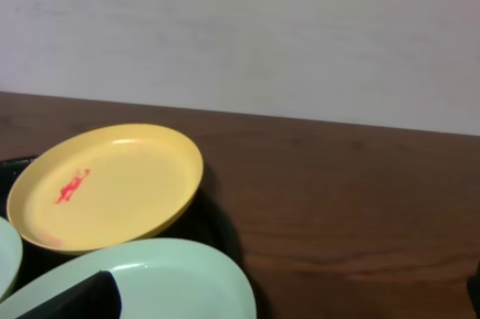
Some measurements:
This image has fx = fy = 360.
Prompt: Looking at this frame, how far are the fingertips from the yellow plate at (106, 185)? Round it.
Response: 13 inches

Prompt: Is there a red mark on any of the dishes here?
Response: Yes, on the yellow one.

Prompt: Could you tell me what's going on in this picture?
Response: A yellow plate with a small red mark and two pale green dishes sit on the left side of a dark brown wooden surface, with something black underneath them. Behind is a plain, light grey wall. Dark gripper parts poke in at the lower left and right edge.

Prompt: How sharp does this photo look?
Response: A little soft and blurry.

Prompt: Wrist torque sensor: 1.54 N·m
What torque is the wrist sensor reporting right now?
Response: The wrist sensor is reporting 1.54 N·m.

